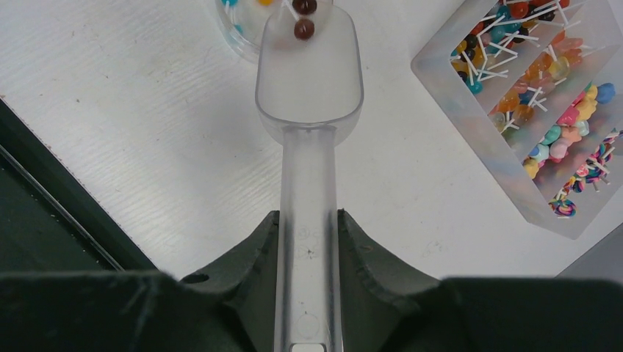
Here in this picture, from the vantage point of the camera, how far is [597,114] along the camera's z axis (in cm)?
37.6

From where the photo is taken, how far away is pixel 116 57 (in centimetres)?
25.2

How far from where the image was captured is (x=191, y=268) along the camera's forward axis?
0.999ft

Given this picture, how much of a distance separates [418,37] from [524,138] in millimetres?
157

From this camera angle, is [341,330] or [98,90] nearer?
[341,330]

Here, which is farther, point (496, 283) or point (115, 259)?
point (115, 259)

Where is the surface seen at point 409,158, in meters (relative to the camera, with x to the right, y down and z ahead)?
(0.107, -0.022, 0.349)

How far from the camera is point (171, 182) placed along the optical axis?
283 millimetres

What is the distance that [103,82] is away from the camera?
25.3 cm

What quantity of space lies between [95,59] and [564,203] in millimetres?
526

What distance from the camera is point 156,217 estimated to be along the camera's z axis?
0.29 m

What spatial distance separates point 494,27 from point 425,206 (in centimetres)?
20.0

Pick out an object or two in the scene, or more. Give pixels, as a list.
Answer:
- clear plastic scoop (309, 81)
- clear divided box (440, 73)

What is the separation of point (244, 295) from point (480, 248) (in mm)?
419

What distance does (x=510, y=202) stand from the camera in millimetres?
407

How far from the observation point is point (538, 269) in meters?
0.45

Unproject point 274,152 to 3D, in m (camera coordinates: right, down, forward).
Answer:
(-0.037, -0.026, 0.305)
